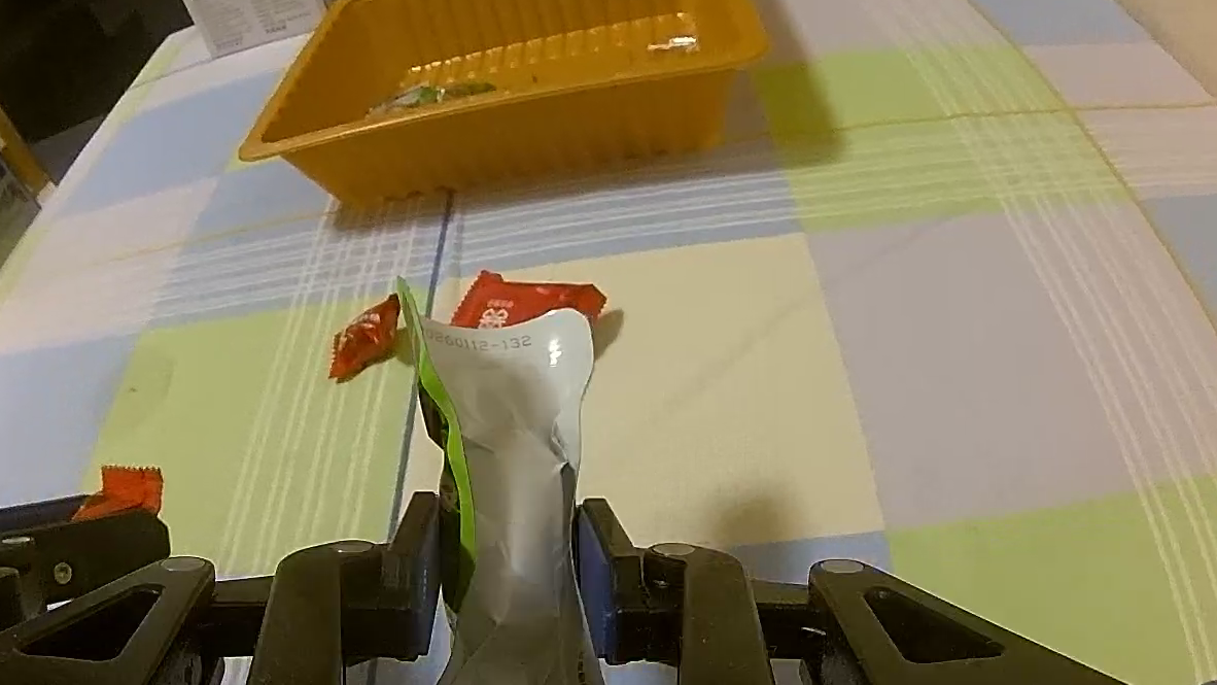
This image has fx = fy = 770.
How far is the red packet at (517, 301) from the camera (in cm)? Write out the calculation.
Actual size ≈ 6.0 cm
Endpoints: (464, 298), (604, 306)
Apparent size = sqrt((604 - 464)^2 + (306 - 298)^2) = 140 px
Depth = focal length * actual size / apparent size = 770 * 6.0 / 140 = 33.0 cm
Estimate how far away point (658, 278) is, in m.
0.329
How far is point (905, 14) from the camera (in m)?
0.419
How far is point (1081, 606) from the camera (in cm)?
18.1
